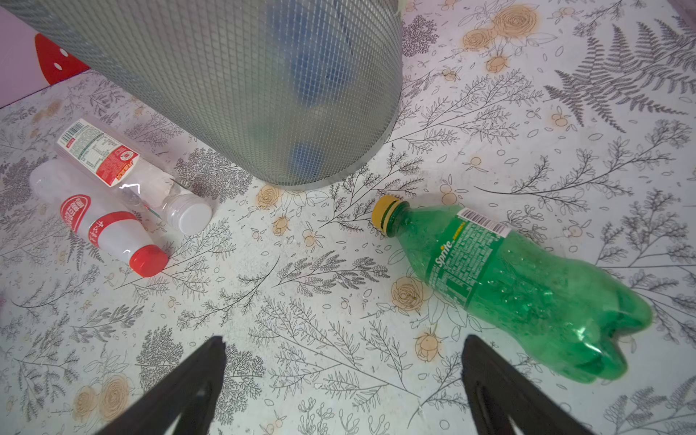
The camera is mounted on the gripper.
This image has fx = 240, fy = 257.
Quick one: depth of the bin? Its depth is about 13.5 centimetres.
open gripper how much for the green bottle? It measures about 5.4 centimetres.
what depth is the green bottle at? Its depth is about 14.0 centimetres.
